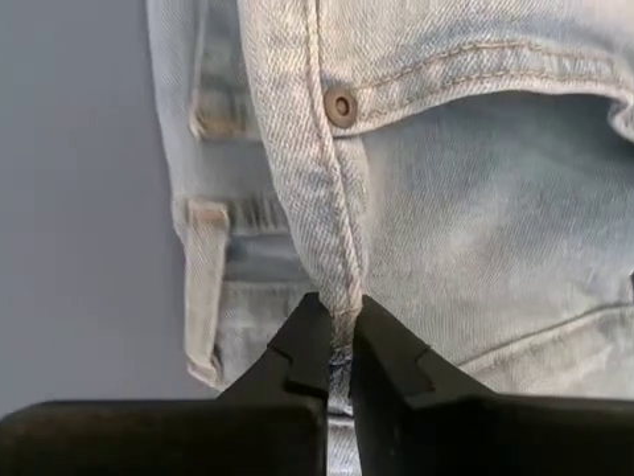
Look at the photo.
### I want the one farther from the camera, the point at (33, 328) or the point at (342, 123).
point at (33, 328)

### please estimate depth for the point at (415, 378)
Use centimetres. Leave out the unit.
6.5

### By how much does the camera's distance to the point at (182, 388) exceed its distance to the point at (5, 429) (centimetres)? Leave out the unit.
13.3

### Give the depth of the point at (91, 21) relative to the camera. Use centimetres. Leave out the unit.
13.5

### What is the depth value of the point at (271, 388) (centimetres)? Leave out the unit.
6.0

